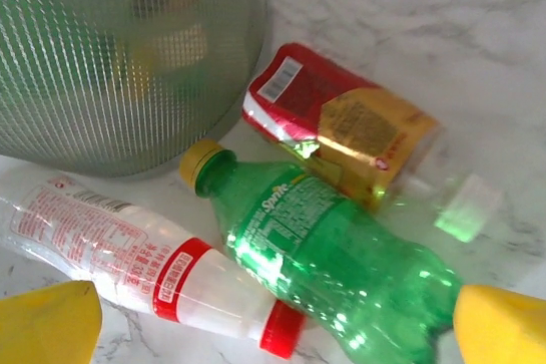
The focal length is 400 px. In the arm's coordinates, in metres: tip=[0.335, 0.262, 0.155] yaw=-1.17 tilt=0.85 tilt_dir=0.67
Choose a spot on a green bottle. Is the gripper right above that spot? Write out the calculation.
Green bottle: at (374, 288)
Where the gripper would land: (336, 306)
Error right in the image ≈ 0.017 m
Error up in the image ≈ 0.007 m
Image right, in the arm's axes = (cos(yaw), sin(yaw)) = (cos(-1.17), sin(-1.17)) = (0.390, -0.921)
Image up, in the arm's axes = (-sin(yaw), cos(yaw)) = (0.921, 0.390)
Move = error right × image right + error up × image up = 0.017 × (0.390, -0.921) + 0.007 × (0.921, 0.390) = (0.013, -0.013) m
Target = tip + move = (0.335, 0.262) + (0.013, -0.013) = (0.348, 0.249) m
Length of the move = √(0.013² + (-0.013)²) = 0.018 m
Lined up (within 0.02 m)? 0.018 < 0.02, so yes
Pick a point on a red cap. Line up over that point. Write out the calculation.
Red cap: at (283, 329)
Where the gripper would land: (336, 306)
Error right in the image ≈ -0.031 m
Error up in the image ≈ -0.011 m
Image right, in the arm's axes = (cos(yaw), sin(yaw)) = (cos(-1.17), sin(-1.17)) = (0.390, -0.921)
Image up, in the arm's axes = (-sin(yaw), cos(yaw)) = (0.921, 0.390)
Move = error right × image right + error up × image up = -0.031 × (0.390, -0.921) + (-0.011) × (0.921, 0.390) = (-0.022, 0.024) m
Target = tip + move = (0.335, 0.262) + (-0.022, 0.024) = (0.313, 0.286) m
Length of the move = √((-0.022)² + 0.024²) = 0.033 m
Already lined up (within 0.02 m)? 0.033 ≥ 0.02, so no
